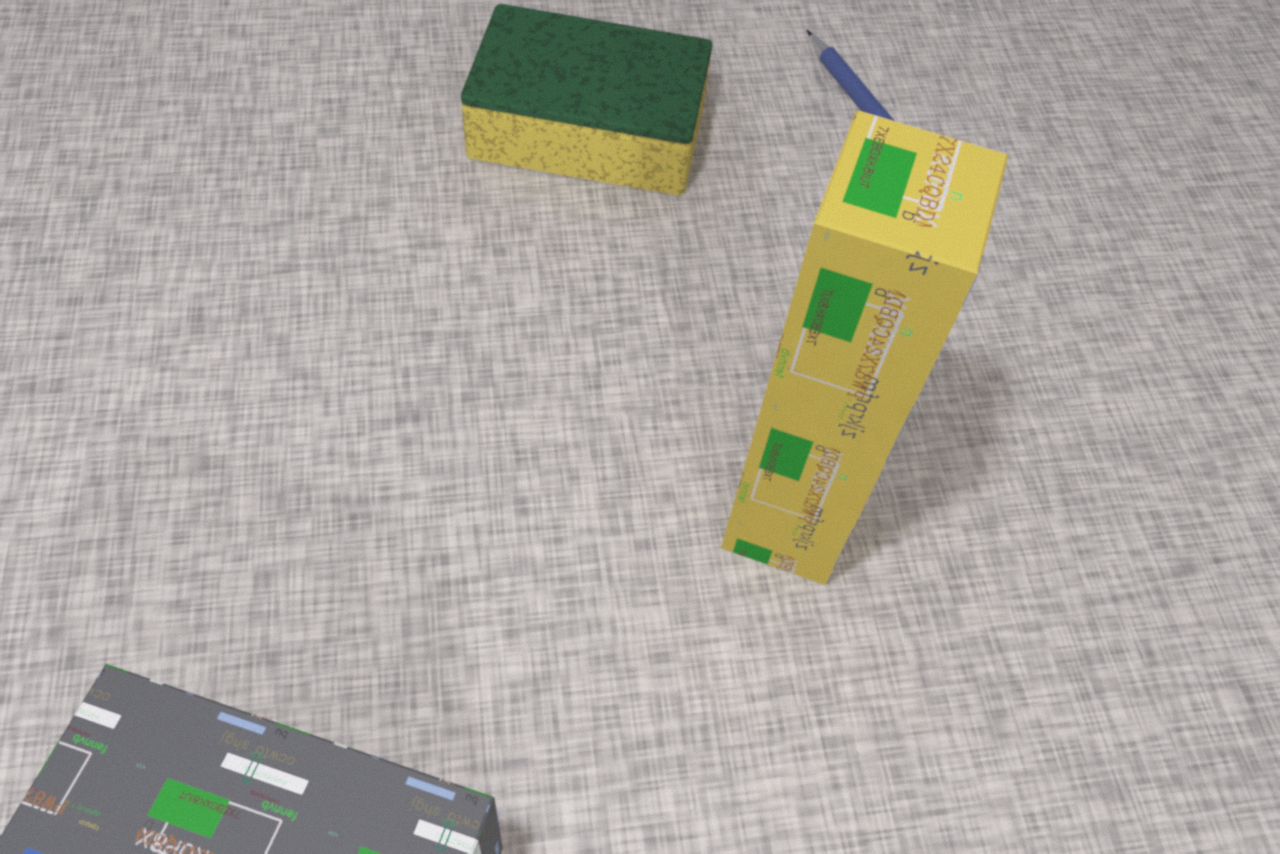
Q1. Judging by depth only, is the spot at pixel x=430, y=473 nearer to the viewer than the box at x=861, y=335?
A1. no

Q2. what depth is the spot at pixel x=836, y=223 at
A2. around 29.1 cm

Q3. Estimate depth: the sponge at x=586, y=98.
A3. around 53.1 cm

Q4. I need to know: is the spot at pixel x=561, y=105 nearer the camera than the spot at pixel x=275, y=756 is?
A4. no

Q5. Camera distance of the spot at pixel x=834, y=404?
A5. around 35.0 cm

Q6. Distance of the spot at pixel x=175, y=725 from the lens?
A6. around 33.1 cm

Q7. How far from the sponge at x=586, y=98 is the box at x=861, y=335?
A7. around 26.3 cm

